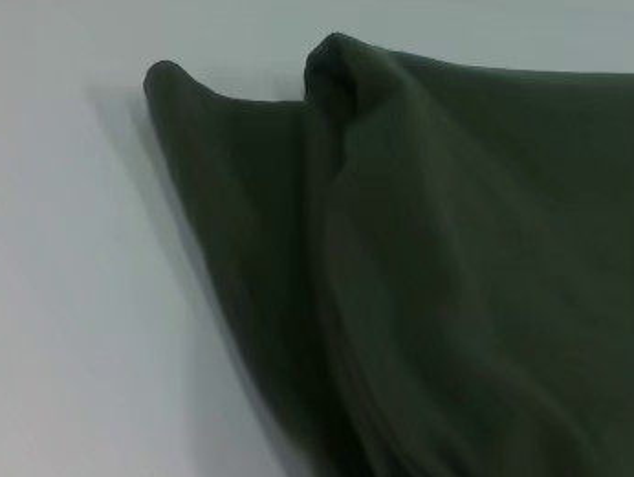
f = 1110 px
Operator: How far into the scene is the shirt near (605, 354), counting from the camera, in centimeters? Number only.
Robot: 26.5
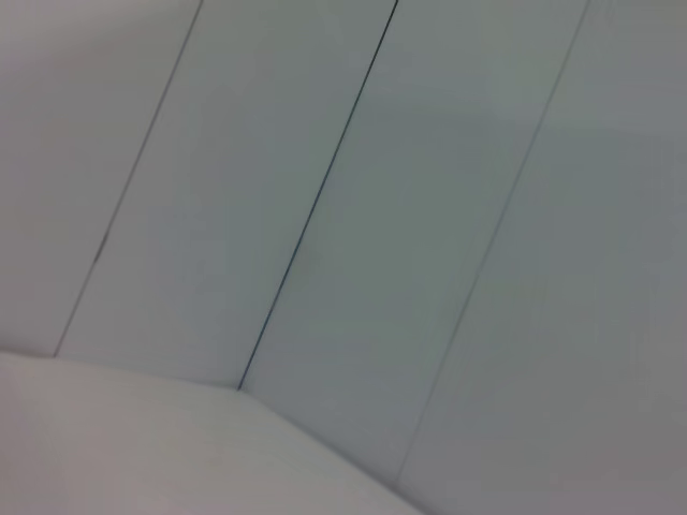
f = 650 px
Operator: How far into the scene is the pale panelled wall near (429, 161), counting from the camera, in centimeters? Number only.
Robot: 113.2
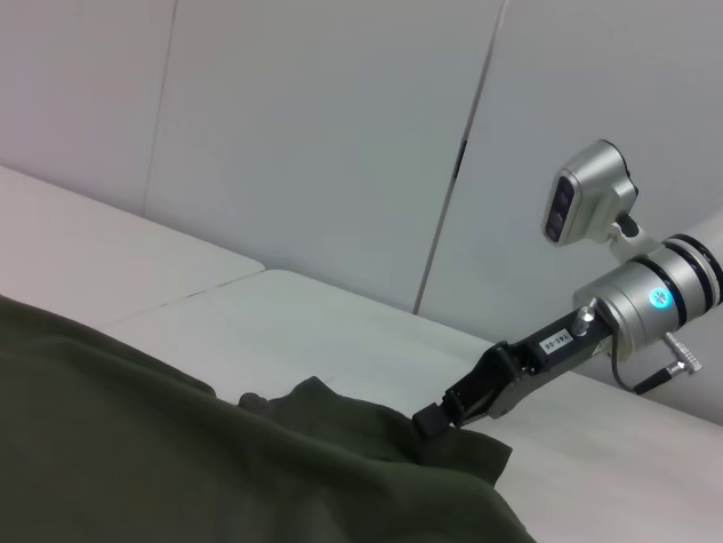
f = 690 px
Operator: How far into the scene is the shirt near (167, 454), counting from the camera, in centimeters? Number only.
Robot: 39.5
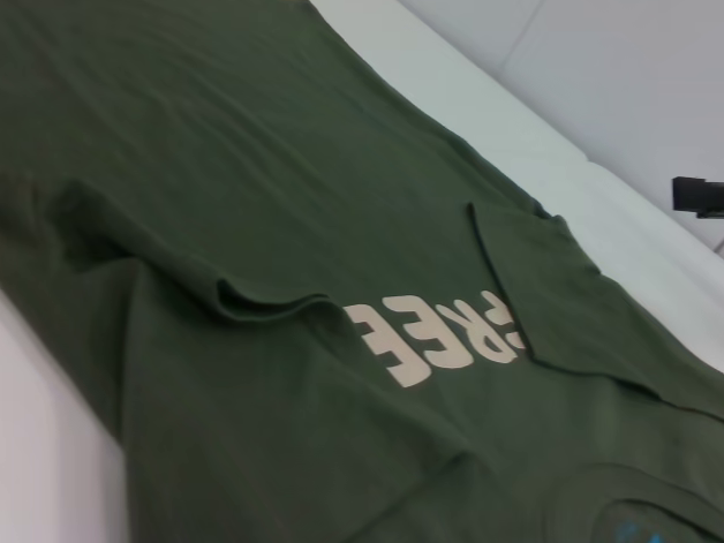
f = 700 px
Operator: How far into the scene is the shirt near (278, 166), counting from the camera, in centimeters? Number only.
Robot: 43.7
